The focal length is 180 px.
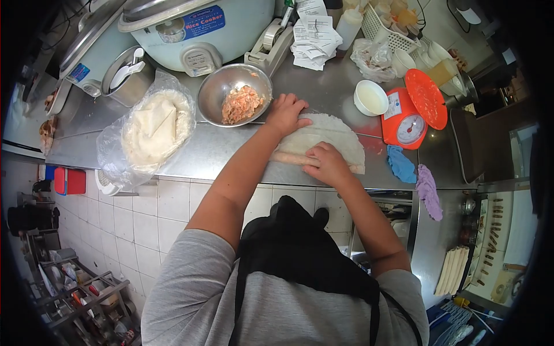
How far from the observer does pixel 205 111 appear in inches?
14.08

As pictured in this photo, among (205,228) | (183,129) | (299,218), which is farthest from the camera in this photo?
(299,218)

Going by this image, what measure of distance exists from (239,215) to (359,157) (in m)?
0.329

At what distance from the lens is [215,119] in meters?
0.375

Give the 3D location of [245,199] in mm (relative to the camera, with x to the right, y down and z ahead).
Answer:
(-48, 43, 295)

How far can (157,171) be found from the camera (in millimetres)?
400

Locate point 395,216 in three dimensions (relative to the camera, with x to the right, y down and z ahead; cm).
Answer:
(58.7, 20.9, 69.9)

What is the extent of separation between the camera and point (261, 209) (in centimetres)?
121.2

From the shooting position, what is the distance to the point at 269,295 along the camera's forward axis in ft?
0.559

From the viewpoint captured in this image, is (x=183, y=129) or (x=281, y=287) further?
(x=183, y=129)

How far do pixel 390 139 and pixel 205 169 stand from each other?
1.630 feet

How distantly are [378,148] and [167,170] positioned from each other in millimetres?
582

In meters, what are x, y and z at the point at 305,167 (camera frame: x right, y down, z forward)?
(0.068, -0.015, 0.388)

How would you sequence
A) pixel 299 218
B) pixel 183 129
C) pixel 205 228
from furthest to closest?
pixel 299 218 > pixel 183 129 > pixel 205 228

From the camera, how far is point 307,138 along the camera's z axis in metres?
0.415

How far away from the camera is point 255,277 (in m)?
0.183

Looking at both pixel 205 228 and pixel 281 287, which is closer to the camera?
pixel 281 287

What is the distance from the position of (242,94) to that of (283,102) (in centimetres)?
10.6

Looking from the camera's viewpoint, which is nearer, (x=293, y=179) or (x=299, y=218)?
(x=293, y=179)

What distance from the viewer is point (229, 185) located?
0.264 metres

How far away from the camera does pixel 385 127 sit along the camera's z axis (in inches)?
16.63

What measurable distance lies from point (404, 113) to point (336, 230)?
102.2 centimetres

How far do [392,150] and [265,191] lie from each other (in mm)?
910
